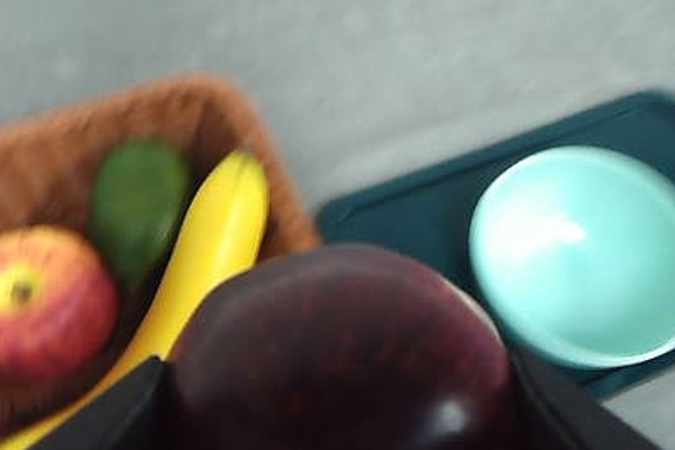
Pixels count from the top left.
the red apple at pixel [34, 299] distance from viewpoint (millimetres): 348
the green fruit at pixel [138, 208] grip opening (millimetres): 45
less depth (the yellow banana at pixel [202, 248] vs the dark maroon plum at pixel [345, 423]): dark maroon plum
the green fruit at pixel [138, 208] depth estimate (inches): 15.2
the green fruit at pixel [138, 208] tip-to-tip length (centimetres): 7.0
